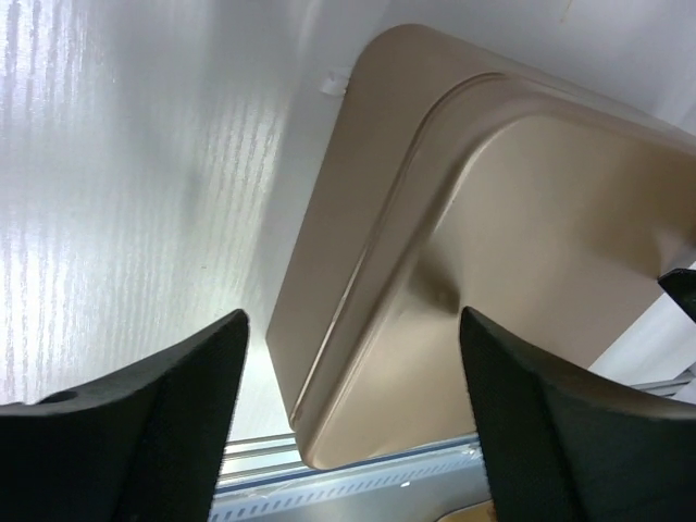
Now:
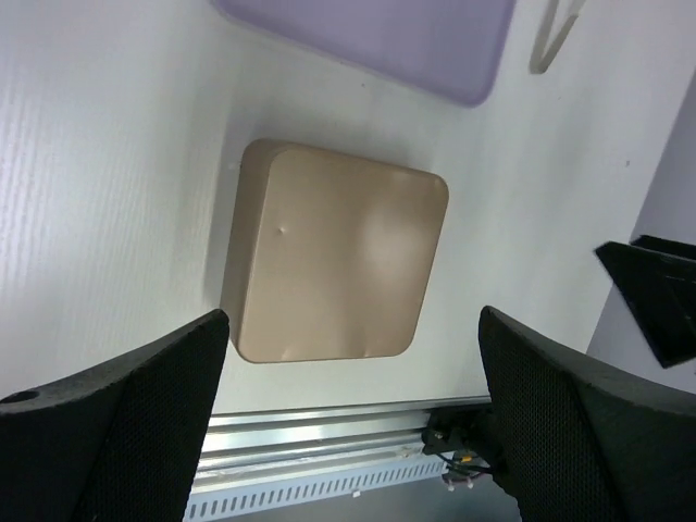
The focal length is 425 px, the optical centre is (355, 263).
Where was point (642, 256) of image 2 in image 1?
moved
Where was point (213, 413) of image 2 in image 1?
[247, 441]
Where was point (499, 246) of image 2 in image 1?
out of view
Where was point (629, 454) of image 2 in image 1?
on the gripper
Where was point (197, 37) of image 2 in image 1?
out of view
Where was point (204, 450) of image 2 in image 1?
[232, 472]
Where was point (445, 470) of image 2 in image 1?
hidden
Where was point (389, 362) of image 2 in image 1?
hidden
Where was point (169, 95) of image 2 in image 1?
out of view
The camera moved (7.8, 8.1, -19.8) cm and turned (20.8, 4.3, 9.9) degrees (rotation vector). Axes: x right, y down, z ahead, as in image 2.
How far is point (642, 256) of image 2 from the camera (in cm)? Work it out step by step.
In image 1: it moved, so can't triangulate
Depth ≈ 25.0 cm
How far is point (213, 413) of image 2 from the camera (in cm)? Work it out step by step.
In image 1: (247, 441)
Lens distortion: small
Without the rotation = (247, 441) rotated by (-20.8, -4.3, -9.9) degrees = (234, 701)
Parallax in y = 701 - 413 = 288 px
Pixels from centre = 701 - 263 = 438 px
Depth = (focal length · move down - pixels from centre · move ahead) / parallax = (425 · 8.1 - 438 · (-19.8)) / 288 = (3442.5 - (-8672.4)) / 288 = 12114.9 / 288 = 42.1 cm
